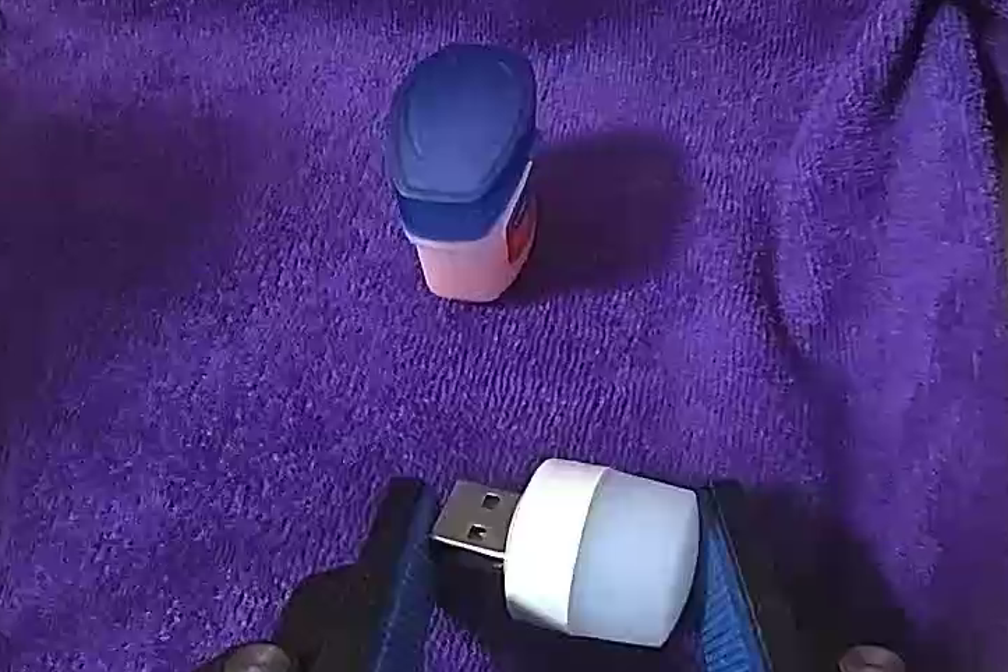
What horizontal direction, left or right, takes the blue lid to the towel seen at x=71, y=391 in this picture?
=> left
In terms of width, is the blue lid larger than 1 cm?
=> yes
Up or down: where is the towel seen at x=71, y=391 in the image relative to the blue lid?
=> down
